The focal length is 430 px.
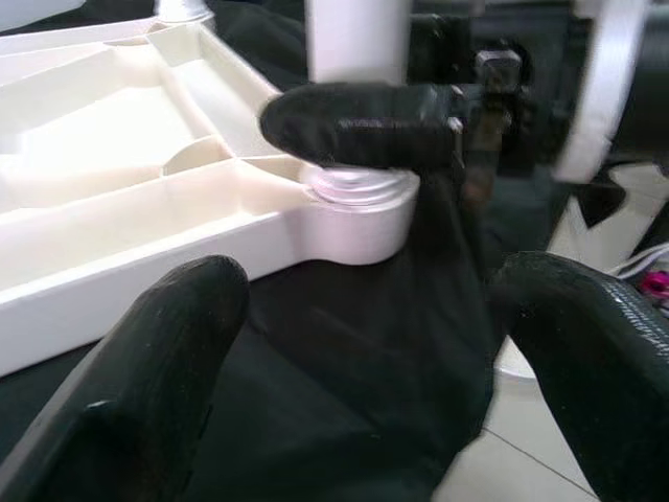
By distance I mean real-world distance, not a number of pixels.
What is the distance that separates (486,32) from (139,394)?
11.5cm

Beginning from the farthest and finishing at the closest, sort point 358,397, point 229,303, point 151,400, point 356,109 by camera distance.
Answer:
point 358,397 → point 356,109 → point 229,303 → point 151,400

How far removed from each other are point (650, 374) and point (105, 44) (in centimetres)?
34.9

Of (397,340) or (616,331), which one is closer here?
(616,331)

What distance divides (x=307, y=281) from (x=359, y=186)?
5.6cm

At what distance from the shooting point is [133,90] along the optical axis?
29.6cm

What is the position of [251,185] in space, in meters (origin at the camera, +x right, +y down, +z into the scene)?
(-0.036, -0.027, 0.177)

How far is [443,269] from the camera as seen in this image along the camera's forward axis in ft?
0.656

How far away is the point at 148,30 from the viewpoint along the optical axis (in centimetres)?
31.3

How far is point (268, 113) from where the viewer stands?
0.430ft

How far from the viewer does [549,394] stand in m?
0.079

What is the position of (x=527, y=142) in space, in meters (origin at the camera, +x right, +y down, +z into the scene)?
(0.053, -0.030, 0.118)

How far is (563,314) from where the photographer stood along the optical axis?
0.245ft

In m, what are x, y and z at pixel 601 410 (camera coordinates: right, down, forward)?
(0.041, 0.025, 0.065)

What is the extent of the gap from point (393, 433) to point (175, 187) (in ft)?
0.406

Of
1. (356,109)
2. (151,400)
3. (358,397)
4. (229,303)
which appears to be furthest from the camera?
(358,397)

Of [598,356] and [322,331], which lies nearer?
[598,356]

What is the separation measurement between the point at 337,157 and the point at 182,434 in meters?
0.090

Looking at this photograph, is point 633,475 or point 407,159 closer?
point 633,475

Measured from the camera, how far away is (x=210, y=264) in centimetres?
9.3

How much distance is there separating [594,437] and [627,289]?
25 millimetres

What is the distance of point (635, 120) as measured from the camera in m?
0.111

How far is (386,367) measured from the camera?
163 mm
